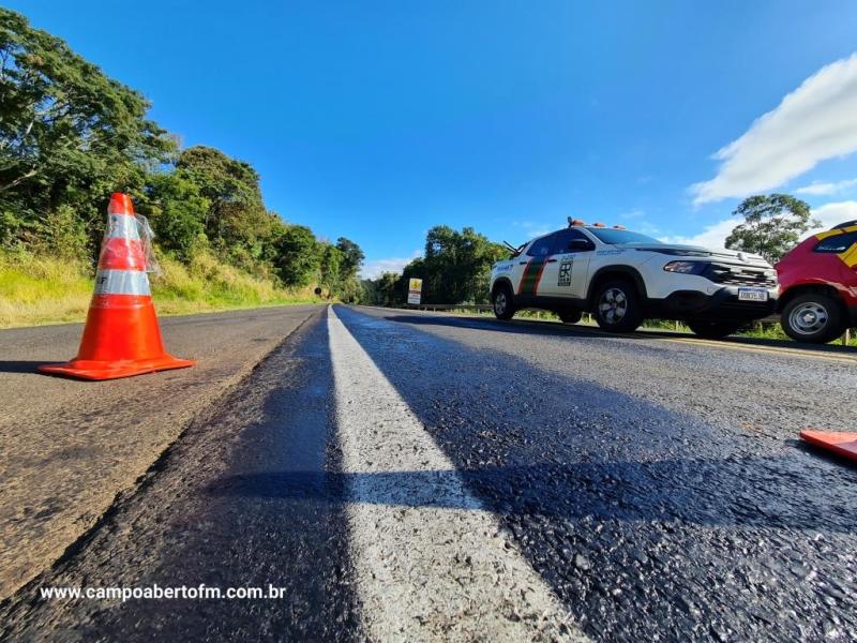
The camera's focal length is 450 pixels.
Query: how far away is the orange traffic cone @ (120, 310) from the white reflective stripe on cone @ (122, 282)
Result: Around 0.4 ft, point to point.
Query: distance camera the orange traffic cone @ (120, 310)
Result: 6.5 ft.
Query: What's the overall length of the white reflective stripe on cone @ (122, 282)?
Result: About 0.8 ft, I think.
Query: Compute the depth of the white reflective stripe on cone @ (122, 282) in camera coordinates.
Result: Depth: 6.6 ft.
